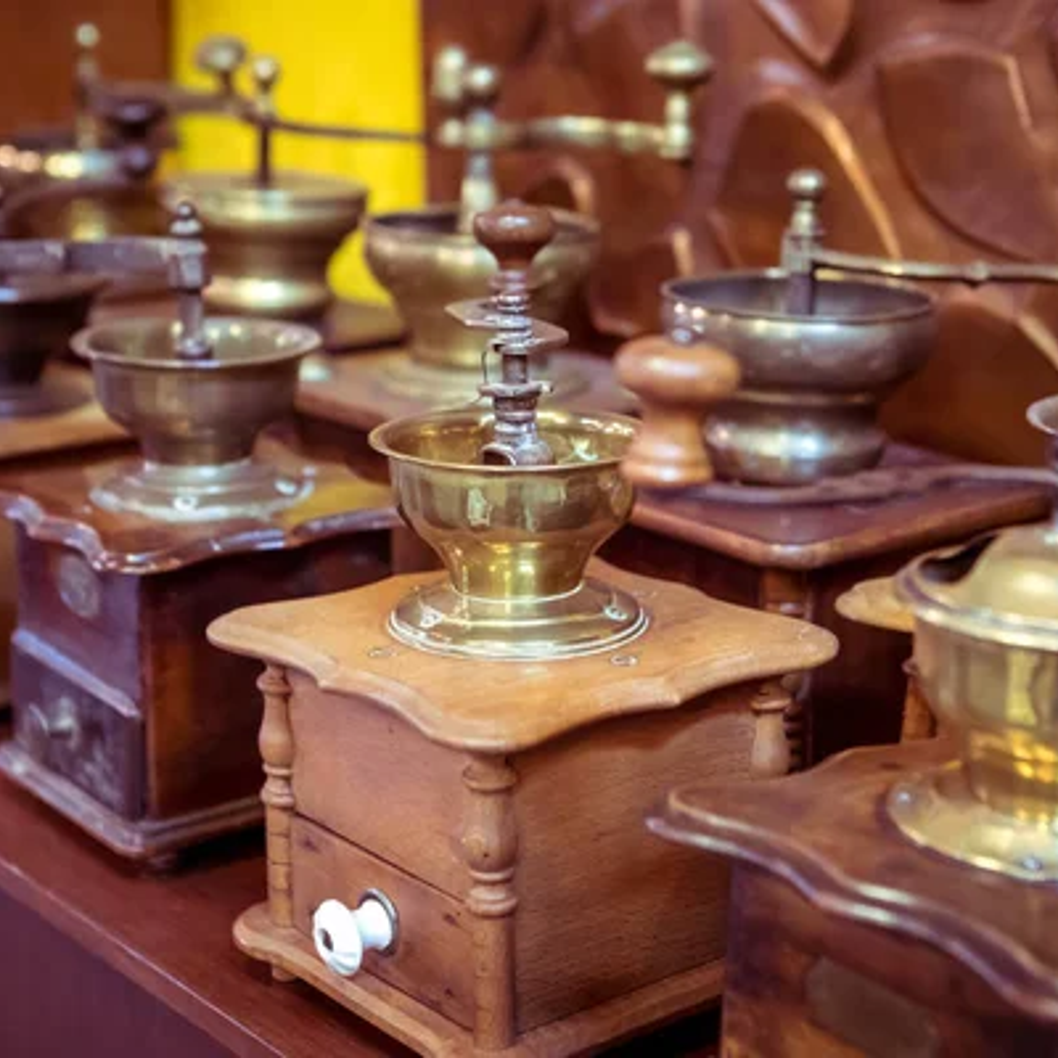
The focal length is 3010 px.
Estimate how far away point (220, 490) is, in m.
1.126
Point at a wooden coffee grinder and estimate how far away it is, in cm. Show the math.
Position in the image: (170, 575)
Edge pixels: (107, 845), (191, 210)
Apparent size = √((191 - 107)² + (845 - 210)²) = 641 px
Actual size ≈ 23.7 cm
Distance from the camera = focal length · actual size / apparent size = 3010 · 23.7 / 641 = 111.3 cm
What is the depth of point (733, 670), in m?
0.946
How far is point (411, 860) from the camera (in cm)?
94.7
